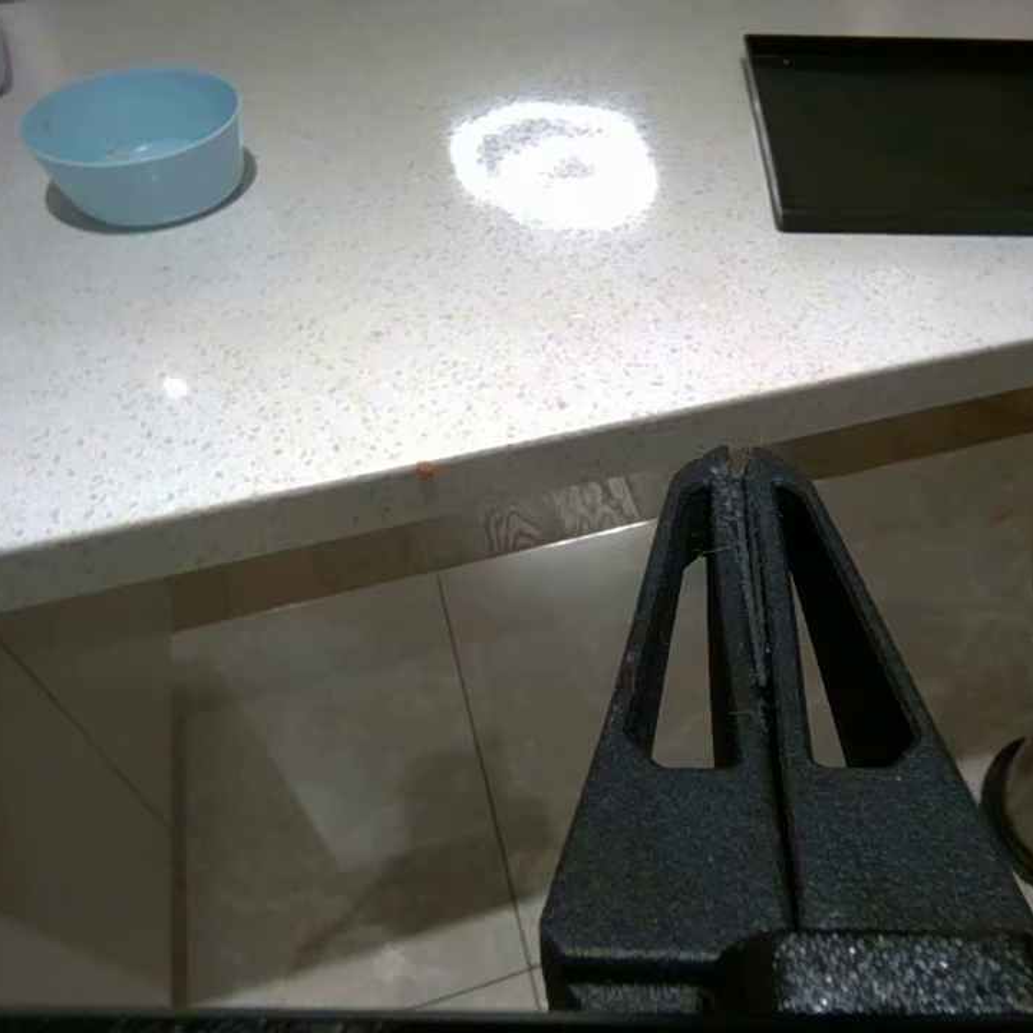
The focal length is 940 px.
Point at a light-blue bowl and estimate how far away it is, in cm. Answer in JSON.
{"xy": [131, 134], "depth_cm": 58.5}
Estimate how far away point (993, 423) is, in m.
1.757
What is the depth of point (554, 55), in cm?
71.4
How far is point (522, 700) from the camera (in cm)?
133.0
